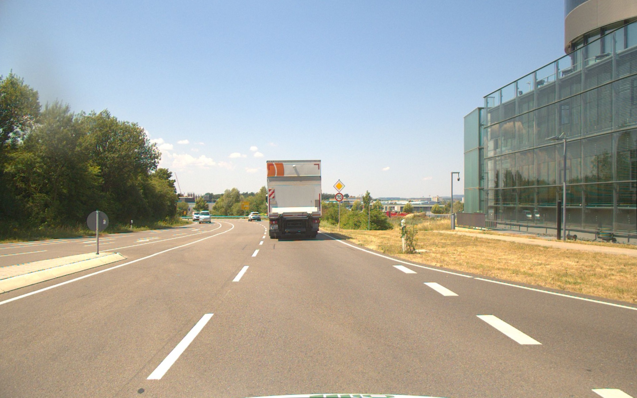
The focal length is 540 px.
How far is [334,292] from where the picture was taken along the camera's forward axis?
9.12 metres

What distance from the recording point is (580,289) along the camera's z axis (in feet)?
31.5

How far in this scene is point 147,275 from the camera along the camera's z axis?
11.5 meters

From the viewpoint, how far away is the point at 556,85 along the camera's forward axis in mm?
29362

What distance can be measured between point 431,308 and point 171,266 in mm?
7750

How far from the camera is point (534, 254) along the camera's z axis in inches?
630

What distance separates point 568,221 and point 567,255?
15417 millimetres

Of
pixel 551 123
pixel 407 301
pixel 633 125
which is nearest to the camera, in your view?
pixel 407 301

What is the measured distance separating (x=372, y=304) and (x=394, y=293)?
1.18 m

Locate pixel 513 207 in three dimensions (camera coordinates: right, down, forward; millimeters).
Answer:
(12927, 736, 36496)

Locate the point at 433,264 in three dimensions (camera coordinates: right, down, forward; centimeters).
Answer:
(274, 163, 1334)

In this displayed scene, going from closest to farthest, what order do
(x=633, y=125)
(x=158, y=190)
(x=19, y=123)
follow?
(x=633, y=125) < (x=19, y=123) < (x=158, y=190)

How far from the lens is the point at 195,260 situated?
15.0 m

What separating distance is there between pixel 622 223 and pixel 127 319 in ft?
79.7

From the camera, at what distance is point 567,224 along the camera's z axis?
97.2ft

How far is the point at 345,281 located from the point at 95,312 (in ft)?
15.1

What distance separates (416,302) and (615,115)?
20569 millimetres

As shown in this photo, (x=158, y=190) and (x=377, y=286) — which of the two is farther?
(x=158, y=190)

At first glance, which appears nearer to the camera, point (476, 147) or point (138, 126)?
point (476, 147)

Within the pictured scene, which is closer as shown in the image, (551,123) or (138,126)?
(551,123)

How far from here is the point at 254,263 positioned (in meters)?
13.9

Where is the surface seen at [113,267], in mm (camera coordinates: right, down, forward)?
(-5214, 1699, 13299)

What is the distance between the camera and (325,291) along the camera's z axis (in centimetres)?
913
